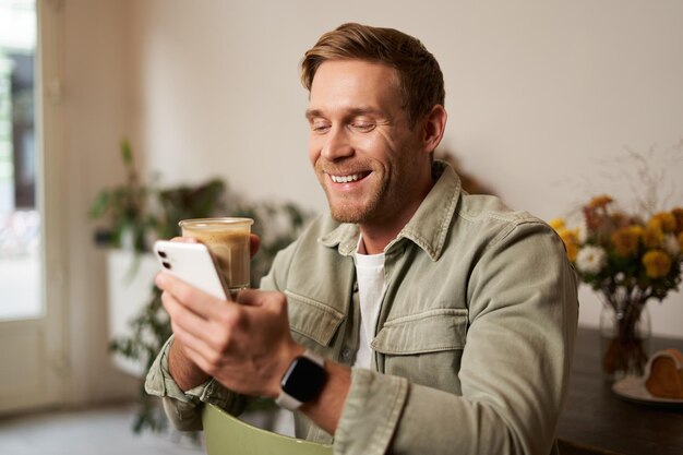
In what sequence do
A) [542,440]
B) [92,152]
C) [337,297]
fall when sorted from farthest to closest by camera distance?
[92,152] > [337,297] > [542,440]

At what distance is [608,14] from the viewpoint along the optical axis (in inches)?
87.3

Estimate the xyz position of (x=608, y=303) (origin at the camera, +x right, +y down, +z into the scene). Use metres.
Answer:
(0.71, 0.20, 1.92)

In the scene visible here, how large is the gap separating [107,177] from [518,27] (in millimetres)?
2960

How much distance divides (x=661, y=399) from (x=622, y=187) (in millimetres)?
809

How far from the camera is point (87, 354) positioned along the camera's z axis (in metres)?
4.51

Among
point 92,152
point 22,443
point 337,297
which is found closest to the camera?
point 337,297

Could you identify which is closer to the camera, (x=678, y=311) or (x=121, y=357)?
(x=678, y=311)

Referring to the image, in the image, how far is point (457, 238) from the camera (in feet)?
4.22

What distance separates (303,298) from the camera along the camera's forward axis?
1456 millimetres

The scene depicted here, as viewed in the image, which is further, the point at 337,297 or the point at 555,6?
the point at 555,6

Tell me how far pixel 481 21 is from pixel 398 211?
1.39 m

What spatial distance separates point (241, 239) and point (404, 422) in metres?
0.37

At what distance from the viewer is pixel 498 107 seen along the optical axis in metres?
2.53

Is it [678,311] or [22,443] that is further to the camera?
[22,443]

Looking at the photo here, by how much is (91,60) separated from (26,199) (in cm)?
94

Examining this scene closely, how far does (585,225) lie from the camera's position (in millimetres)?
1840

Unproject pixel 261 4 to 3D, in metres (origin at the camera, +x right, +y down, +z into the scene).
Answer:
(-0.39, -1.08, 3.51)

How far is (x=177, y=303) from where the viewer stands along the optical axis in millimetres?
929

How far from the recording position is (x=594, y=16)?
225 cm

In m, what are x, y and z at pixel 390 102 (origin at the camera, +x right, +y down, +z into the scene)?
(0.09, -0.24, 1.36)

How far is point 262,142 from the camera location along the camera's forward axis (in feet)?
11.7

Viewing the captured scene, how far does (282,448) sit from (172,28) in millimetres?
3641
